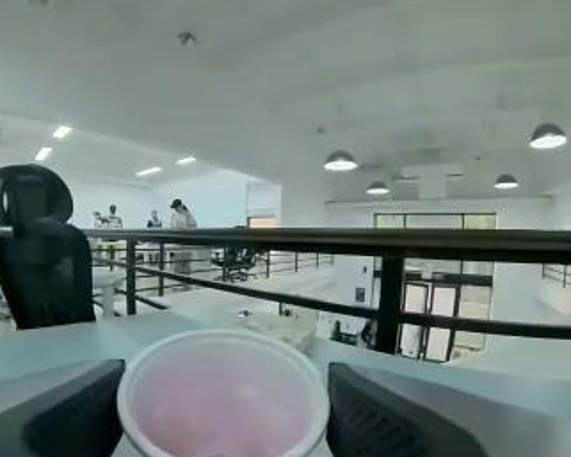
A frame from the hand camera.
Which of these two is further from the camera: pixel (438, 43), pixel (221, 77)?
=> Pixel (221, 77)
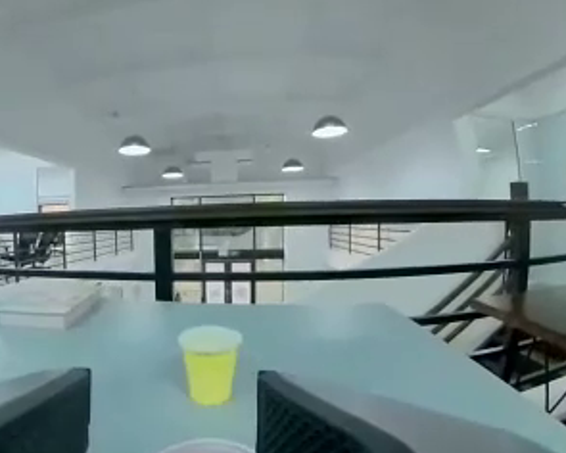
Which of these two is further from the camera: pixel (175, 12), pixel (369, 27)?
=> Pixel (369, 27)
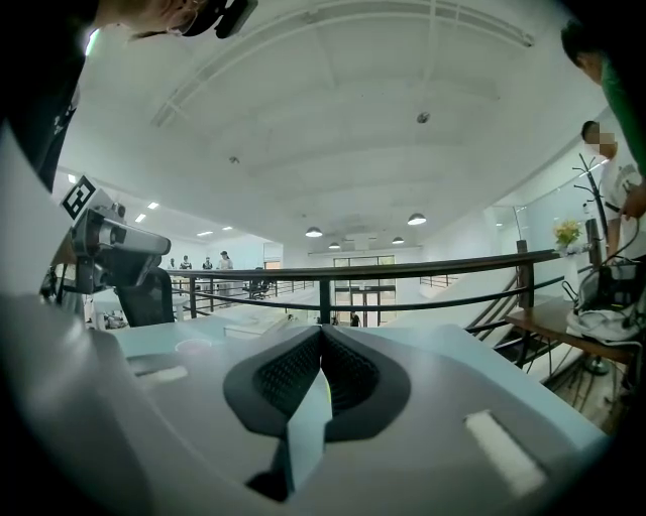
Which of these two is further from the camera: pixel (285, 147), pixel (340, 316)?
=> Pixel (340, 316)
